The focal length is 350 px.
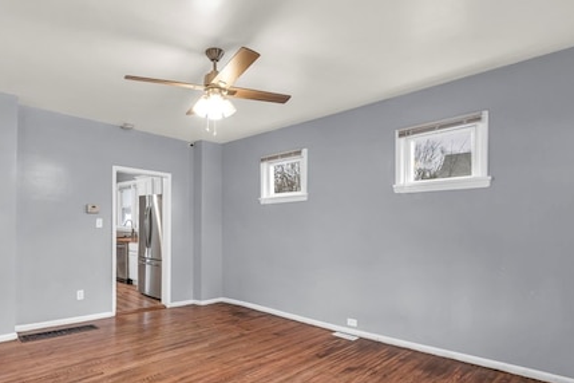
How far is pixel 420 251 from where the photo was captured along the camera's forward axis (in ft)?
12.5

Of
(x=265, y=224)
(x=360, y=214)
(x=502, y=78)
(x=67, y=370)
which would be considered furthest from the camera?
(x=265, y=224)

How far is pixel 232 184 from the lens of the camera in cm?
588

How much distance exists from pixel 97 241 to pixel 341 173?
3.38 metres

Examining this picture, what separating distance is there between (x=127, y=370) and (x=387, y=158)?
3402 mm

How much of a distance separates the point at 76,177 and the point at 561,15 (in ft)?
16.4

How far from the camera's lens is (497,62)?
134 inches

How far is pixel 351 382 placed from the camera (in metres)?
2.88

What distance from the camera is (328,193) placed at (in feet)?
15.1

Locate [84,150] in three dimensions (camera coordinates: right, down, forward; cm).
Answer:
(-271, -54, 454)

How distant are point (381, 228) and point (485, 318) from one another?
128 centimetres

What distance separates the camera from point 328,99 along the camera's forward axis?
4.17m

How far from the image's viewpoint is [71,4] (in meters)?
2.24

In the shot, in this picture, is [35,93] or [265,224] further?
[265,224]

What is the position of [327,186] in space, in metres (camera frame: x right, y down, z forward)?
(0.49, -0.04, 4.64)

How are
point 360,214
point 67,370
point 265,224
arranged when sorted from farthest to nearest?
point 265,224 → point 360,214 → point 67,370

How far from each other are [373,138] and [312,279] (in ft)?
6.30

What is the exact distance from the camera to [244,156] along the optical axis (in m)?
5.74

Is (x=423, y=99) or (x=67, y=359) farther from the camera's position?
(x=423, y=99)

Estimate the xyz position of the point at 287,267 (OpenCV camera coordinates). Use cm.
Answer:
(-2, 109, 498)

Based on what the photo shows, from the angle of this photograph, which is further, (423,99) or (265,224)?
(265,224)

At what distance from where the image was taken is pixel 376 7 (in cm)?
248

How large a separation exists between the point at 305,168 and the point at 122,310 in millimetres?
3419
